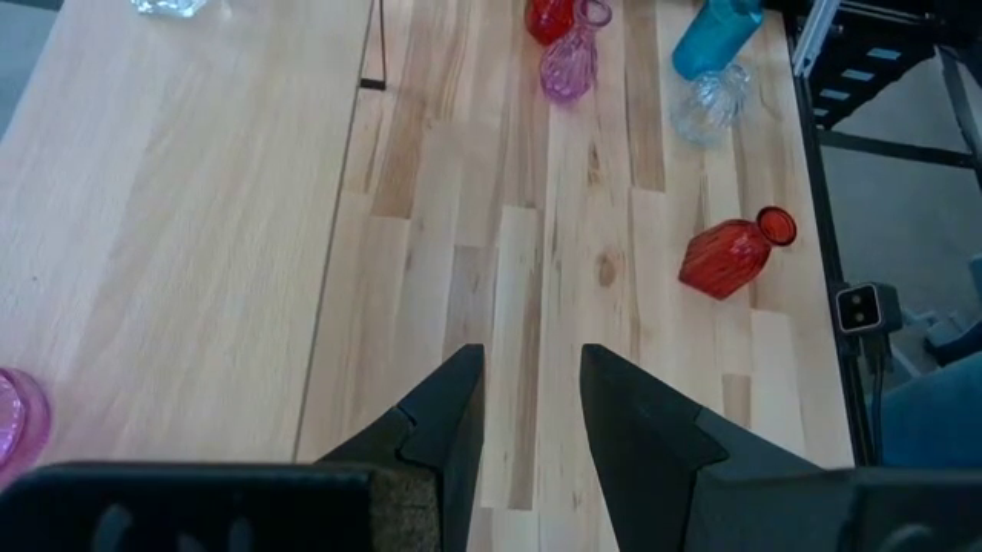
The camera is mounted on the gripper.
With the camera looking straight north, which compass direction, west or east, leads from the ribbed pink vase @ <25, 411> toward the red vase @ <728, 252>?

east

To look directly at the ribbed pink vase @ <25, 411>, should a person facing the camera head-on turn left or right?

right

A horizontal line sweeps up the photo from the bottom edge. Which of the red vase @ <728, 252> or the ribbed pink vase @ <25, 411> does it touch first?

the ribbed pink vase

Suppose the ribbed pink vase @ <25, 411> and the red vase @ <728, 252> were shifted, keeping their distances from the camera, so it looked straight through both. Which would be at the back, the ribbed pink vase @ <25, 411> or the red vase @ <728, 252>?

the red vase

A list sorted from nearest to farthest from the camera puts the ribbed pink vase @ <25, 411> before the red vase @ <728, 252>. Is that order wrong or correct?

correct

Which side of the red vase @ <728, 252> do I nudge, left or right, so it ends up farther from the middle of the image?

left

